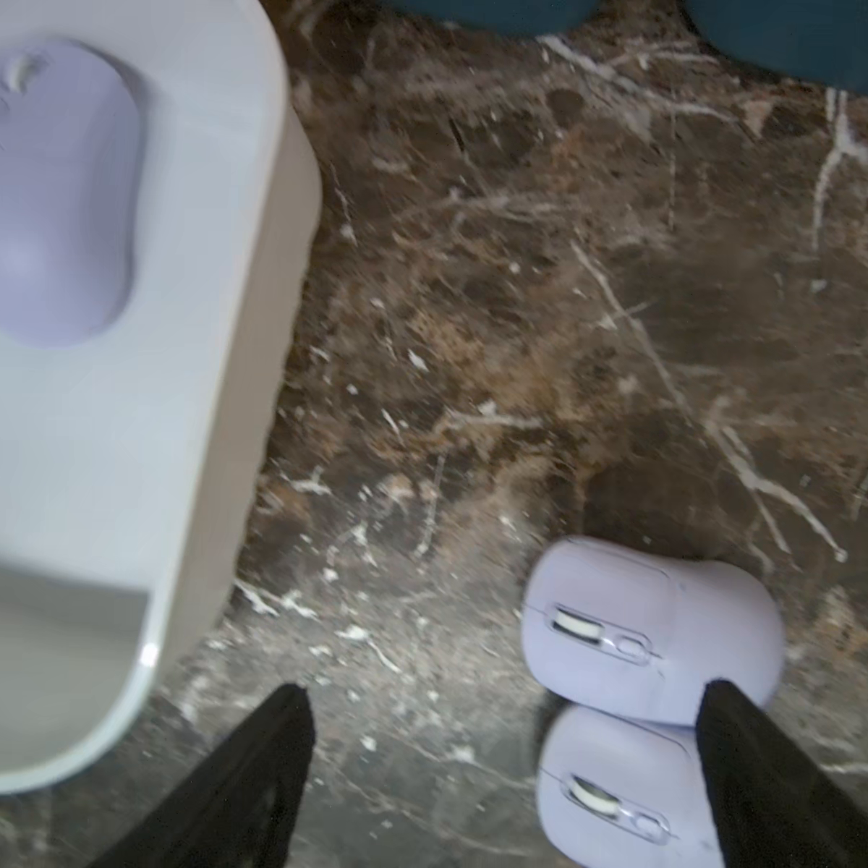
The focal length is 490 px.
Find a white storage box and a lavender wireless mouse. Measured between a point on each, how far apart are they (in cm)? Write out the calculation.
White storage box: at (33, 486), depth ≈ 20.7 cm
Lavender wireless mouse: at (641, 625), depth ≈ 17.6 cm
Difference in the image plane ≈ 25.4 cm
Depth difference = 20.7 - 17.6 = 3.1 cm
Distance = sqrt(difference in the image plane^2 + depth difference^2) = sqrt(25.4^2 + 3.1^2) = 25.6 cm
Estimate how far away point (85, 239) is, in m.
0.183
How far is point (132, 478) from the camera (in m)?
0.208
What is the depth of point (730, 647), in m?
0.176
